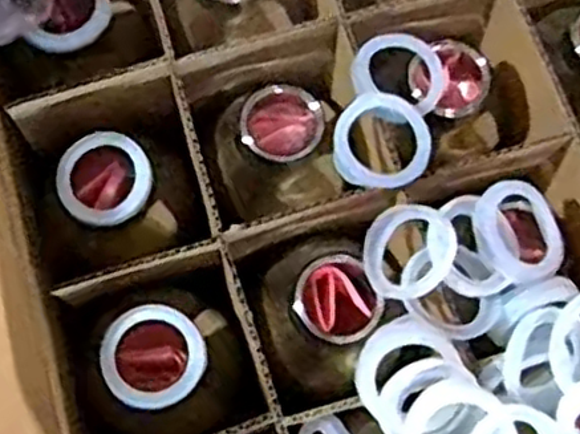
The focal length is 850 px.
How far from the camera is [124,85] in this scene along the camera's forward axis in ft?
1.737

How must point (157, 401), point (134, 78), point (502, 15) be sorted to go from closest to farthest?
point (157, 401) → point (134, 78) → point (502, 15)

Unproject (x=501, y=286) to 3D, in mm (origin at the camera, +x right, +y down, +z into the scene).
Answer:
(119, 39, 493)

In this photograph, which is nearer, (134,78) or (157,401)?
(157,401)

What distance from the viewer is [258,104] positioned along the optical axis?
21.04 inches

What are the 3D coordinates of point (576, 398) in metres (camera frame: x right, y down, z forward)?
(0.152, 0.096, 0.472)

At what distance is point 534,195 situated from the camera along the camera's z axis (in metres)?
0.515

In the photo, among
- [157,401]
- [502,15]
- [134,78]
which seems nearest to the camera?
[157,401]

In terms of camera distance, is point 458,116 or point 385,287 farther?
point 458,116

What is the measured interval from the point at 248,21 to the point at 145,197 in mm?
137

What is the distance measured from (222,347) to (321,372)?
0.215 feet

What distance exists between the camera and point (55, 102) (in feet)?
1.693

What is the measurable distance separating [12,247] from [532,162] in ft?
1.118

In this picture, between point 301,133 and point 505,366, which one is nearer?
point 505,366

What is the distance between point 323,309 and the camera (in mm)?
504

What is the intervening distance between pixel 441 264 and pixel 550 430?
10.0cm

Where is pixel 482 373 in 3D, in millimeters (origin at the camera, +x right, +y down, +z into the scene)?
(106, 86, 486)

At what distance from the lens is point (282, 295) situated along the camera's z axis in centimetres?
54.5

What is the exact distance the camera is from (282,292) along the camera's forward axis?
0.545 metres

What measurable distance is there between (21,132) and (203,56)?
12.6cm

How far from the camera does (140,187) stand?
50.7 centimetres

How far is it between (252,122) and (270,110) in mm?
14

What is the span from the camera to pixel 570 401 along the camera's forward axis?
47.3 centimetres
